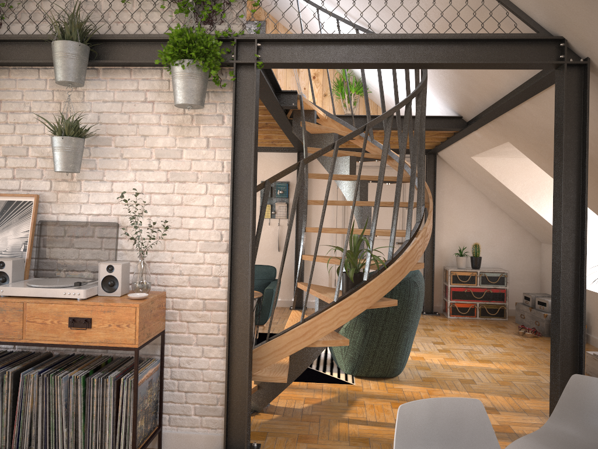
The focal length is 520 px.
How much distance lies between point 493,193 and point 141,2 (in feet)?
18.1

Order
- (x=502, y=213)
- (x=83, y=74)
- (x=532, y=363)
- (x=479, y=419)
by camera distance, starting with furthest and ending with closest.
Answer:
(x=502, y=213)
(x=532, y=363)
(x=83, y=74)
(x=479, y=419)

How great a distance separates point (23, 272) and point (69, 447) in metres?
1.04

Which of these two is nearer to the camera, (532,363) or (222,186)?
(222,186)

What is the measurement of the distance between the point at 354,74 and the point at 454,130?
222 cm

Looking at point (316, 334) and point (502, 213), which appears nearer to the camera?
point (316, 334)

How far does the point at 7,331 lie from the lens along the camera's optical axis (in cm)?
279

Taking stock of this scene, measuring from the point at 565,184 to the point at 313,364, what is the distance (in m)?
2.94

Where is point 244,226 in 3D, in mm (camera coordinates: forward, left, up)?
(3125, 326, -145)

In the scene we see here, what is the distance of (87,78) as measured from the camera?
3.26 m

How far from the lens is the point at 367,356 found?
4502mm

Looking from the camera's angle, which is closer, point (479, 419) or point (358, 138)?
point (479, 419)

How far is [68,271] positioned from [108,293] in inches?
17.6

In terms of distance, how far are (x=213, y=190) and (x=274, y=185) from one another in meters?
4.74

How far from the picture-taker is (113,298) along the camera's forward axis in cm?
289

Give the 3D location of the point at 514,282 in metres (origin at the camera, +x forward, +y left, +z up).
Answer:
(7.63, -3.17, -1.17)

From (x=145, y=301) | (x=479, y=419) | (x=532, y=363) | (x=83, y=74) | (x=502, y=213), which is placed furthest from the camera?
(x=502, y=213)

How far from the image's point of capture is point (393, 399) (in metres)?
4.09

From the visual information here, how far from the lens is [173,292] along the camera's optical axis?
3.19 m

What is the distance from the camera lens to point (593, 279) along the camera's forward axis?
6333 mm

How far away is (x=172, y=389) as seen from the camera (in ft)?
10.5

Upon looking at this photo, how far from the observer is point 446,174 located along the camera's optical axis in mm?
7728

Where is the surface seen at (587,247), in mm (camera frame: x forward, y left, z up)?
(6343, -3540, -545)
